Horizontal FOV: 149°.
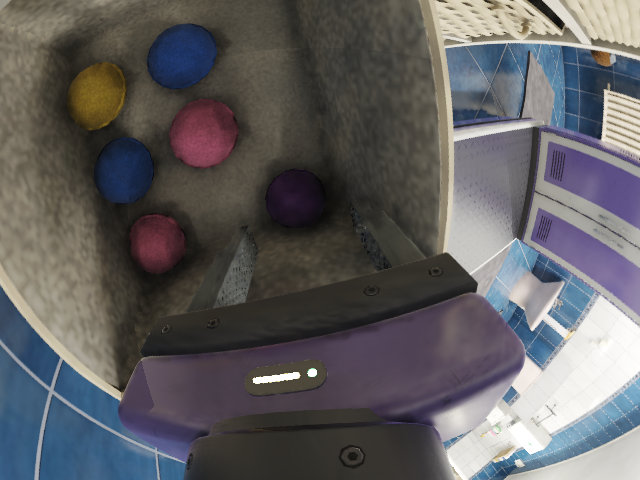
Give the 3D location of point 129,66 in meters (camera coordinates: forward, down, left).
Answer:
(0.145, -0.170, 0.187)

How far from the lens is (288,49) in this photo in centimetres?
20.0

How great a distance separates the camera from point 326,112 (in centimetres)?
22.6

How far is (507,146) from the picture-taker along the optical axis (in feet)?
1.811

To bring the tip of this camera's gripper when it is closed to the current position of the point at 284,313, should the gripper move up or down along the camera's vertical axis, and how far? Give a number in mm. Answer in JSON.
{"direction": "down", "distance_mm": 32}

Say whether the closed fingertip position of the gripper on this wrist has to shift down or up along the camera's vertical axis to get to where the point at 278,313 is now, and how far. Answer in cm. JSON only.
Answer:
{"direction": "down", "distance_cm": 3.2}

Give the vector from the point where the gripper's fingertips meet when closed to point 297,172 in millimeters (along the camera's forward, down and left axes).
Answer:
(47, -55, 8)

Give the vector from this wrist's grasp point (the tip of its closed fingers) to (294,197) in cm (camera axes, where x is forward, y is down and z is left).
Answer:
(3.5, -2.8, 0.9)

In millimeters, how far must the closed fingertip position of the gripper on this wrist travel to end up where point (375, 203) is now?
71

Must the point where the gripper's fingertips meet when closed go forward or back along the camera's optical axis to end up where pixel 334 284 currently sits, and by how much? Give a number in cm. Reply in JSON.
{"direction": "back", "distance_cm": 10.9}

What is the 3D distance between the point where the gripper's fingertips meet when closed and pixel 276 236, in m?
0.079

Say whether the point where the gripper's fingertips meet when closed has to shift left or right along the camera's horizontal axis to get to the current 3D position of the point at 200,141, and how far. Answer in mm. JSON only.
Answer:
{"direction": "left", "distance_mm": 80}

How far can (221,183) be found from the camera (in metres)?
0.242

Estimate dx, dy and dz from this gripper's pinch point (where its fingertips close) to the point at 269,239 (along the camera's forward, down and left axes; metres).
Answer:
(0.069, 0.010, 0.039)

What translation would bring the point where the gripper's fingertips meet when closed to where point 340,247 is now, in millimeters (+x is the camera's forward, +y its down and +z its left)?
(31, 17, -32)

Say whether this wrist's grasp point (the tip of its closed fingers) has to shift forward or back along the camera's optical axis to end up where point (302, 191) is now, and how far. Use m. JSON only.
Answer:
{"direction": "forward", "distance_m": 0.036}

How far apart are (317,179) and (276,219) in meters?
0.058

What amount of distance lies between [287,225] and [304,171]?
0.184 ft

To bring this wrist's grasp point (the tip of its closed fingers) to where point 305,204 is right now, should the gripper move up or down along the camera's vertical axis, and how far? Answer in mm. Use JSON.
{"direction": "up", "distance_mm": 22}

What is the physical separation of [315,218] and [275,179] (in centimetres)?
5.5
